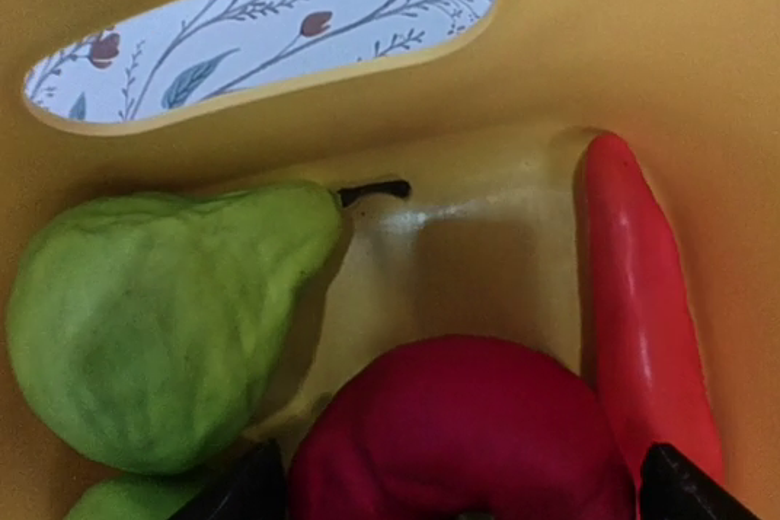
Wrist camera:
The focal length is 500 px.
Compared with the glossy red fruit @ (x=457, y=424), is the red chili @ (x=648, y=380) further right or left in the photo? -> right
Where the red chili @ (x=648, y=380) currently is, that's where the green pear @ (x=150, y=308) should go; what's the move in the camera's left/right, up/down and forward/back directions? Report lengths in cm. -> right 10.2, down 2.2, forward 3.0
Regarding the picture, is the green pear down or up from the glossy red fruit @ (x=457, y=424)? -> up
